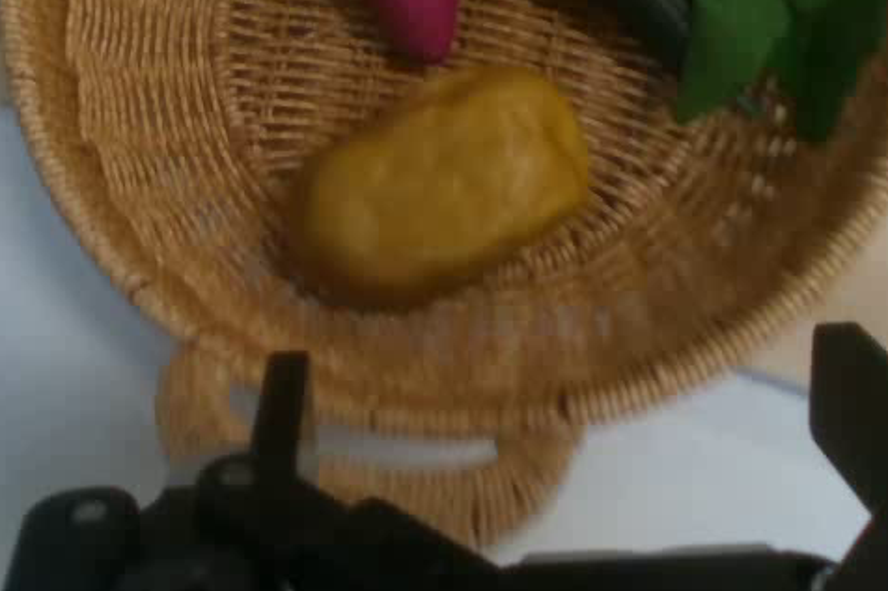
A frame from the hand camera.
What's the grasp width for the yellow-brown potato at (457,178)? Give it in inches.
about 2.0 in

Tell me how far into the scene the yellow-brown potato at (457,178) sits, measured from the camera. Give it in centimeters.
about 31.5 cm

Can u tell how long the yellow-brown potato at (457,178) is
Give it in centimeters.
about 9.3 cm

